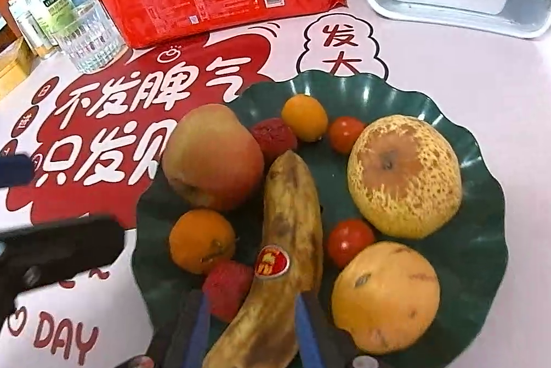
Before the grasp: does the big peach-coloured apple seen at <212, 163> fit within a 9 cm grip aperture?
yep

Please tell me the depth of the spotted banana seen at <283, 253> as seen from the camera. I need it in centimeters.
around 16.9 cm

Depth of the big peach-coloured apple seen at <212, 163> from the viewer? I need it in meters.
around 0.188 m

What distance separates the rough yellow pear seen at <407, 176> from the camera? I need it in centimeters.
around 15.6 cm

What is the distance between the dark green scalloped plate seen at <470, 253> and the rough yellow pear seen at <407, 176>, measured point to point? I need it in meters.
around 0.062 m

